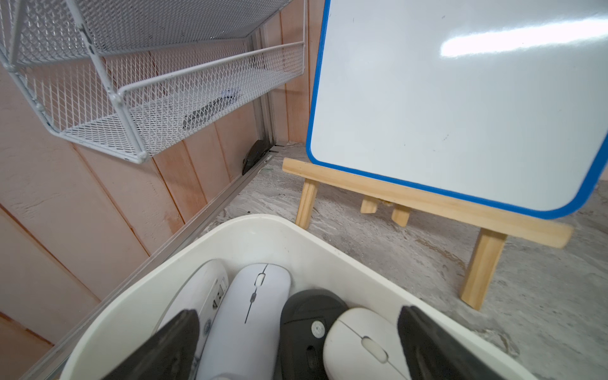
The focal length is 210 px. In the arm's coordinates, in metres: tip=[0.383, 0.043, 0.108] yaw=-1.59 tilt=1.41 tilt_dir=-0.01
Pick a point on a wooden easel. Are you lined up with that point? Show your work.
Wooden easel: at (427, 201)
Going straight down, the gripper lands at: (304, 369)
Error right in the image ≈ 0.100 m
Error up in the image ≈ 0.084 m
Image right, in the arm's axes = (cos(yaw), sin(yaw)) = (cos(-1.59), sin(-1.59)) = (-0.019, -1.000)
Image up, in the arm's axes = (-sin(yaw), cos(yaw)) = (1.000, -0.019)
Move = error right × image right + error up × image up = 0.100 × (-0.019, -1.000) + 0.084 × (1.000, -0.019) = (0.082, -0.102) m
Goal = tip + move = (0.383, 0.043) + (0.082, -0.102) = (0.465, -0.059) m
Length of the move = √(0.082² + (-0.102)²) = 0.131 m
Lined up (within 0.02 m)? 0.131 ≥ 0.02, so no
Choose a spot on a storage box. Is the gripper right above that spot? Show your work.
Storage box: at (257, 230)
Going straight down, the gripper lands at: (304, 369)
Error right in the image ≈ -0.040 m
Error up in the image ≈ 0.090 m
Image right, in the arm's axes = (cos(yaw), sin(yaw)) = (cos(-1.59), sin(-1.59)) = (-0.019, -1.000)
Image up, in the arm's axes = (-sin(yaw), cos(yaw)) = (1.000, -0.019)
Move = error right × image right + error up × image up = -0.040 × (-0.019, -1.000) + 0.090 × (1.000, -0.019) = (0.091, 0.038) m
Goal = tip + move = (0.383, 0.043) + (0.091, 0.038) = (0.474, 0.081) m
Length of the move = √(0.091² + 0.038²) = 0.099 m
Lined up (within 0.02 m)? 0.099 ≥ 0.02, so no
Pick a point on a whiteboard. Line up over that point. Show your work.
Whiteboard: at (461, 115)
Going straight down, the gripper lands at: (304, 369)
Error right in the image ≈ 0.125 m
Error up in the image ≈ 0.114 m
Image right, in the arm's axes = (cos(yaw), sin(yaw)) = (cos(-1.59), sin(-1.59)) = (-0.019, -1.000)
Image up, in the arm's axes = (-sin(yaw), cos(yaw)) = (1.000, -0.019)
Move = error right × image right + error up × image up = 0.125 × (-0.019, -1.000) + 0.114 × (1.000, -0.019) = (0.112, -0.127) m
Goal = tip + move = (0.383, 0.043) + (0.112, -0.127) = (0.495, -0.084) m
Length of the move = √(0.112² + (-0.127)²) = 0.169 m
Already lined up (within 0.02 m)? 0.169 ≥ 0.02, so no
